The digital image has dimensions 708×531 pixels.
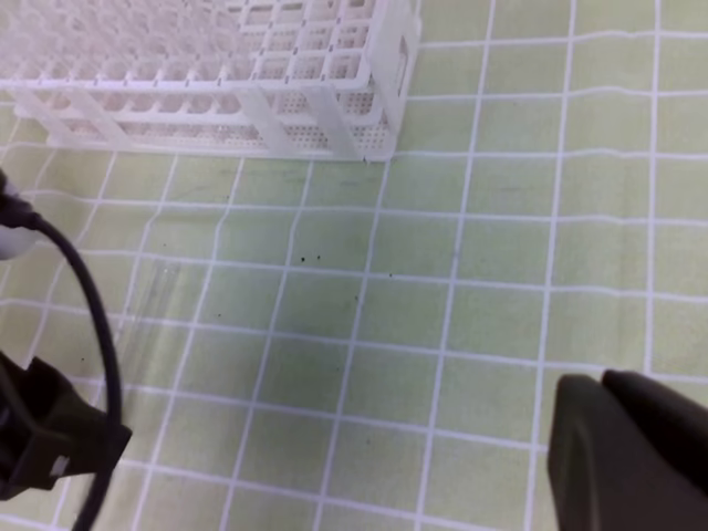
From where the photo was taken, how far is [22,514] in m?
0.36

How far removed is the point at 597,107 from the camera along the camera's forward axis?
369 mm

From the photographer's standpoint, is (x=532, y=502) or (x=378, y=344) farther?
(x=378, y=344)

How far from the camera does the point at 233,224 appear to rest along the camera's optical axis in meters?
0.40

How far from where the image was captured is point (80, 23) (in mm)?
414

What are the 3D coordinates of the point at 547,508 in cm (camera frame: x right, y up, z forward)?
(8.9, -9.7, 29.6)

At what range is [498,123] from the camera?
1.252ft

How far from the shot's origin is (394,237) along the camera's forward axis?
370 mm

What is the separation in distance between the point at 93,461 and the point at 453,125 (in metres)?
0.26

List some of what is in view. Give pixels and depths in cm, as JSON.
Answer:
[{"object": "tube", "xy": [149, 315], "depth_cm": 39.1}, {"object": "holder", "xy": [278, 90], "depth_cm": 34.7}]

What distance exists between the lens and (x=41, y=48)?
41.5cm

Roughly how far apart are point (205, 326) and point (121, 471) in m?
0.09

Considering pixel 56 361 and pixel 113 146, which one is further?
pixel 113 146

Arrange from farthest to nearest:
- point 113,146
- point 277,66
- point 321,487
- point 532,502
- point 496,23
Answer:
point 113,146, point 496,23, point 277,66, point 321,487, point 532,502

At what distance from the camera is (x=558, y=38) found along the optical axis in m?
0.39

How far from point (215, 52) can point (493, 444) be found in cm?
25.2

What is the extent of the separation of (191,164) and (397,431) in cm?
21.8

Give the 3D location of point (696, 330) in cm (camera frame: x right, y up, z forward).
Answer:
(16.2, -2.1, 31.0)
